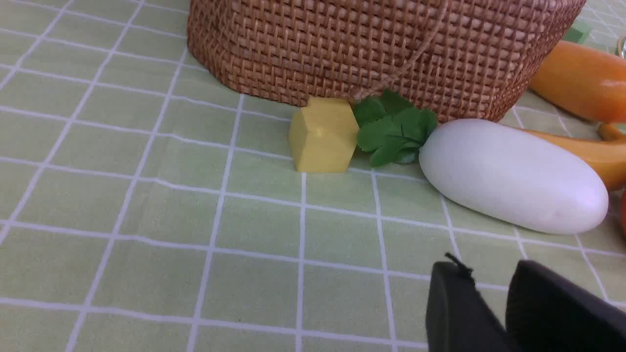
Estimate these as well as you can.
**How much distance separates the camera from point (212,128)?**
about 294 mm

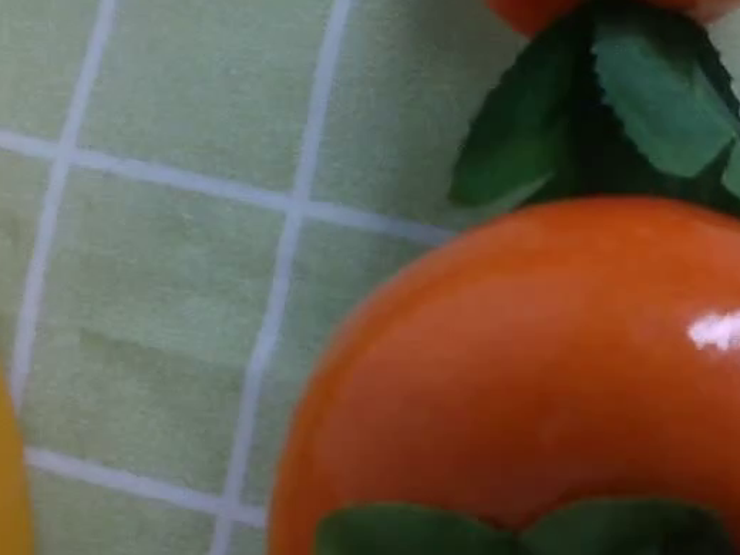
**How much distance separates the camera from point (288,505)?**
about 132 mm

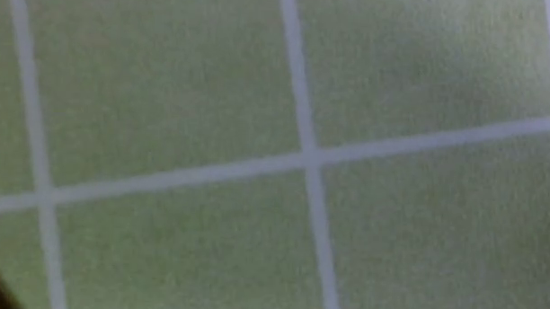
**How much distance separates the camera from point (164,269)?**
about 159 mm

